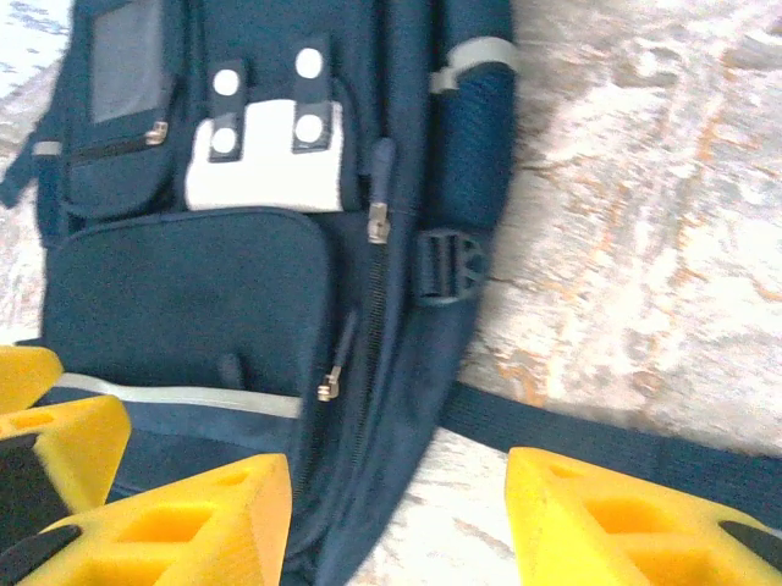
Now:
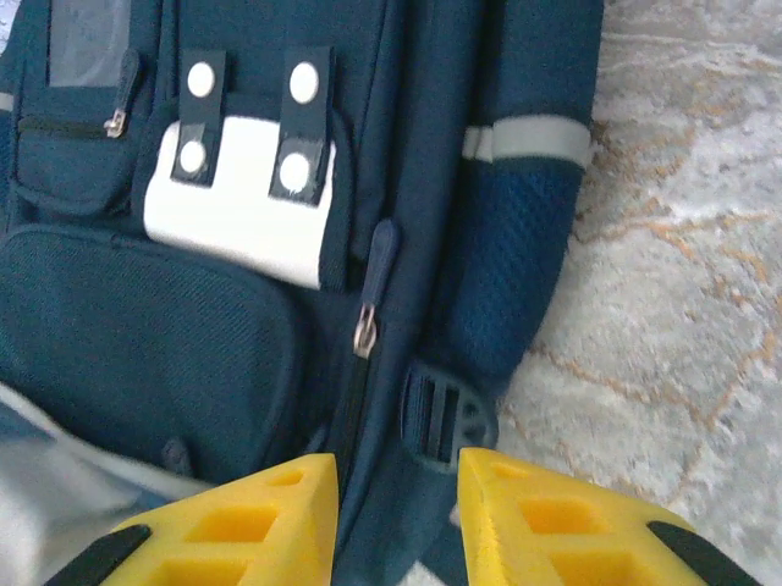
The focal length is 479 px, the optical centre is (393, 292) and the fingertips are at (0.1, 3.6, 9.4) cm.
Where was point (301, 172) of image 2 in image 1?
[314, 128]
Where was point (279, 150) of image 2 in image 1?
[295, 117]
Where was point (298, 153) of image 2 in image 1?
[310, 114]
